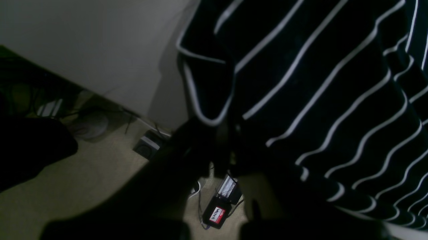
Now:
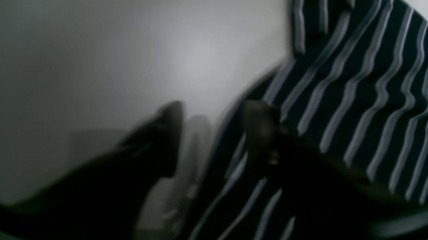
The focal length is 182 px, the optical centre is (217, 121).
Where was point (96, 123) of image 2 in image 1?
out of view
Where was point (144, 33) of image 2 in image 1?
out of view
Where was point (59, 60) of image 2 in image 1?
out of view
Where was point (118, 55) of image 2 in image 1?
out of view
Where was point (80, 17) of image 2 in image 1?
out of view
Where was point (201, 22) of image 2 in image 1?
out of view
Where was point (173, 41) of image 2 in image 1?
out of view
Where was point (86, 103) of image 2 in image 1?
out of view
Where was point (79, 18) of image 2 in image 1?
out of view
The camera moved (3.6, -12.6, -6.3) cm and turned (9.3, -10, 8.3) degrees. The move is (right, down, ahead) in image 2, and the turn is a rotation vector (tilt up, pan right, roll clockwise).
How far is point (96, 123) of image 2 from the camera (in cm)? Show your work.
In image 1: out of view, so can't triangulate
Depth by eye ≈ 18.1 cm
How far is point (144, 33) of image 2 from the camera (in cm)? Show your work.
In image 1: out of view, so can't triangulate
Depth by eye ≈ 18.4 cm
